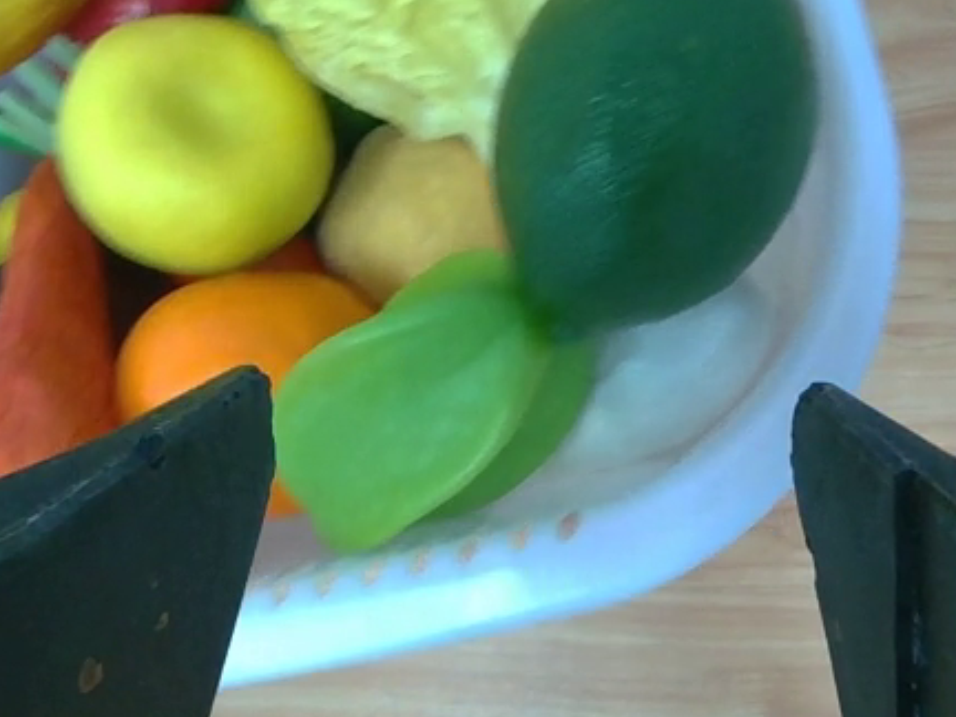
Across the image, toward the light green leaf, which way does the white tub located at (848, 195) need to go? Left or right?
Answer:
Left
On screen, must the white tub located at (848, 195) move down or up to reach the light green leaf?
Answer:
Down
